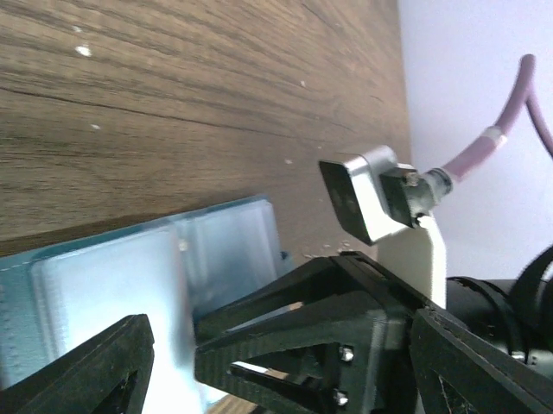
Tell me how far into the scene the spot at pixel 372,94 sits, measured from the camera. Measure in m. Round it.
0.47 meters

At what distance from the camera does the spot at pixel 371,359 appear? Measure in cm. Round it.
13 centimeters

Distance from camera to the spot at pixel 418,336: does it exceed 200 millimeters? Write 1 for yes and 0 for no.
0

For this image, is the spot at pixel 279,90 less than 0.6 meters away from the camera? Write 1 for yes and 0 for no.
1

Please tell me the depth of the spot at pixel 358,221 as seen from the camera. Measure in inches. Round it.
6 inches

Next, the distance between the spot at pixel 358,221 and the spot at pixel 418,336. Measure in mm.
73 millimeters

